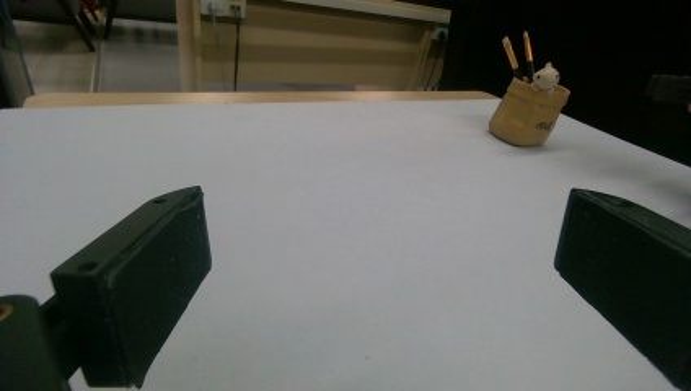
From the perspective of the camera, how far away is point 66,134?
0.985 ft

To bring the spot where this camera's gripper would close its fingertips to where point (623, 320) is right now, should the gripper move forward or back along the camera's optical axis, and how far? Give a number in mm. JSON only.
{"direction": "back", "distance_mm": 36}

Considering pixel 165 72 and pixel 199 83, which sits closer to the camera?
pixel 199 83

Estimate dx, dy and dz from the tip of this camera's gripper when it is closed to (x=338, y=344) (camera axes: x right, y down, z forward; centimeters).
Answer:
(-1.4, 7.0, 6.8)

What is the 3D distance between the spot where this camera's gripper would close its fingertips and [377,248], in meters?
0.14

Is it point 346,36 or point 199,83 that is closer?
point 199,83

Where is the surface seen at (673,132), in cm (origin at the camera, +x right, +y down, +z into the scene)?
(75.7, -14.2, 80.4)

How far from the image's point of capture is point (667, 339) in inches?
2.63

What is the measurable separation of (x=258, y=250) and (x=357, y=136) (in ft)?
0.71

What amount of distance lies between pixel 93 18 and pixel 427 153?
3838 mm

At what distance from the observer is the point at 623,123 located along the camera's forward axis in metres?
0.89

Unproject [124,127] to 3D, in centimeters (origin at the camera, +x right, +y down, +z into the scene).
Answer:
(-20.5, -6.3, 32.8)

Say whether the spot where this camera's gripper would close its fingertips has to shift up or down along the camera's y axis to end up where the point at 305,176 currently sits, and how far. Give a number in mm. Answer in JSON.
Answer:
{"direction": "up", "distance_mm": 22}

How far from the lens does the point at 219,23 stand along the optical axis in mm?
1425

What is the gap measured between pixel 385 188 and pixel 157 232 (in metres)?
0.26

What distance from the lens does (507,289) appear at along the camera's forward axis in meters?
0.23

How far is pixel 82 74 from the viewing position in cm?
223.6

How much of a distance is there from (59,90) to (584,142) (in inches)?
98.63

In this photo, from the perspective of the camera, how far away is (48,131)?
0.30 m

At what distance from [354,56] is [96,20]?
8.998ft

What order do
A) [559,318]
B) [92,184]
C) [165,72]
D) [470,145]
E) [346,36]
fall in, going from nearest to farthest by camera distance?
[559,318]
[92,184]
[470,145]
[346,36]
[165,72]

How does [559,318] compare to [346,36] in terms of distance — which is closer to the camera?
[559,318]

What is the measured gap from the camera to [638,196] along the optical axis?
394 mm

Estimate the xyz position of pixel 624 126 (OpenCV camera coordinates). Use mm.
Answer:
(713, -174, 887)

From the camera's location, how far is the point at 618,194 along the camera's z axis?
1.274ft

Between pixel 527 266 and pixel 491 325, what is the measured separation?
0.07 meters

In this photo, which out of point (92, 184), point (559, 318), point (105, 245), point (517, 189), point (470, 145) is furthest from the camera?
point (470, 145)
